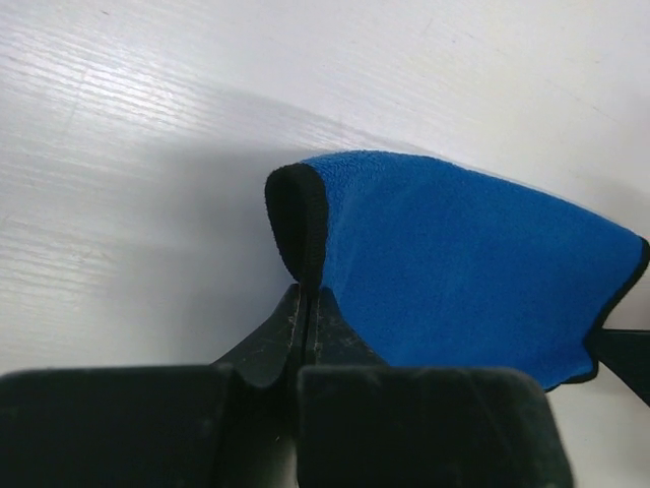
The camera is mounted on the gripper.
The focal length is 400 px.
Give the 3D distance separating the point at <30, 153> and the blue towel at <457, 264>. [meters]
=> 0.209
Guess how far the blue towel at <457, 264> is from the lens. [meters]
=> 0.226
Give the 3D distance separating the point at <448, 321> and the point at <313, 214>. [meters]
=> 0.132
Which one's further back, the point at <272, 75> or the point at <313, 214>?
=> point at <272, 75>
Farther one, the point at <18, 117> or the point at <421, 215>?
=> point at <421, 215>
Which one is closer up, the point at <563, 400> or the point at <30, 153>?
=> point at <30, 153>
